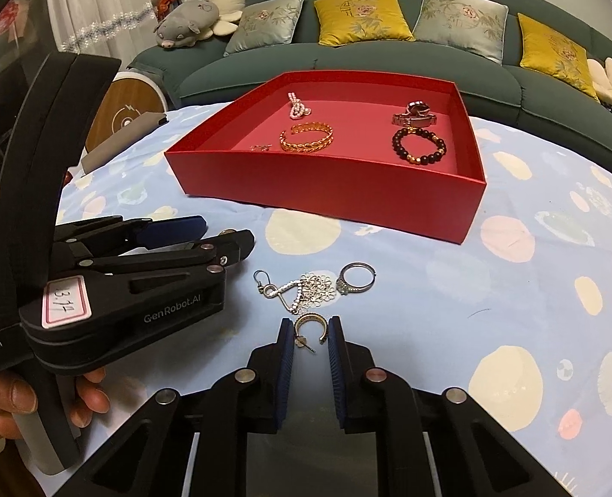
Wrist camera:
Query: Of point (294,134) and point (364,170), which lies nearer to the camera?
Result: That's point (364,170).
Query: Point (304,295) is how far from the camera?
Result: I'd estimate 147mm.
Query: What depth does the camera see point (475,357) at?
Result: Roughly 105mm from the viewpoint.
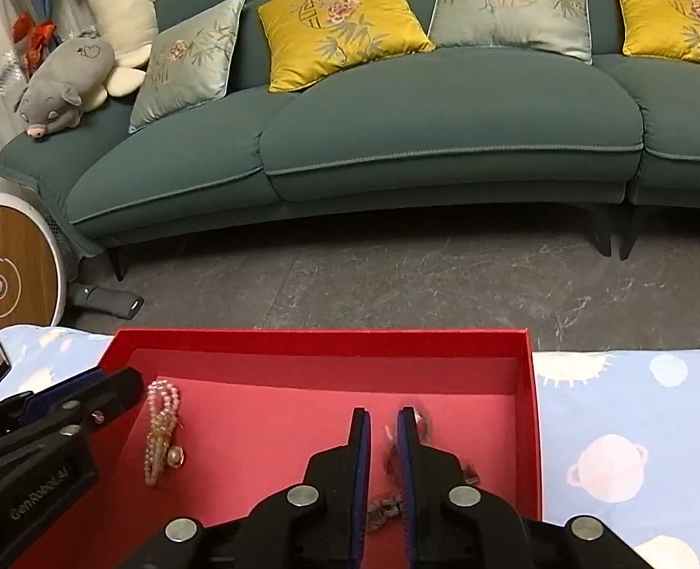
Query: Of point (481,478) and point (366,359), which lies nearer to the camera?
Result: That's point (481,478).
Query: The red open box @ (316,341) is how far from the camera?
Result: I'd estimate 188mm.
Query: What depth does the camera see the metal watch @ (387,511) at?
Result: Roughly 154mm from the viewpoint.
